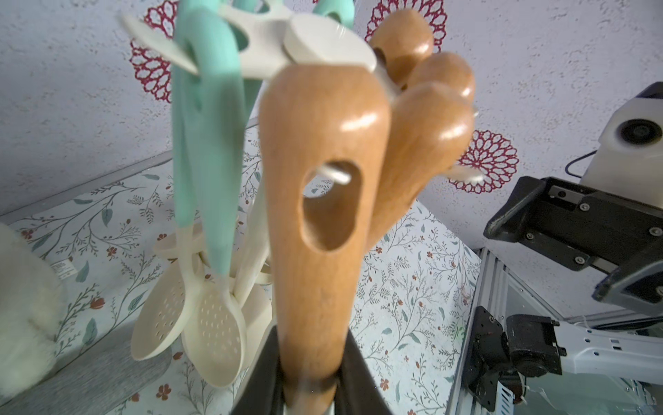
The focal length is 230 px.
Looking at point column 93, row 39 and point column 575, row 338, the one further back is point column 575, row 338.
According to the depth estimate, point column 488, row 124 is five hundred seventy-nine millimetres from the camera.
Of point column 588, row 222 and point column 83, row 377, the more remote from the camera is point column 83, row 377.
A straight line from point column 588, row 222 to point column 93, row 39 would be five hundred eighty-one millimetres long.
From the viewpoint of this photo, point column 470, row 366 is four hundred seventy-six millimetres away.
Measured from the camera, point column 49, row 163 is three hundred fifty-eight millimetres away.
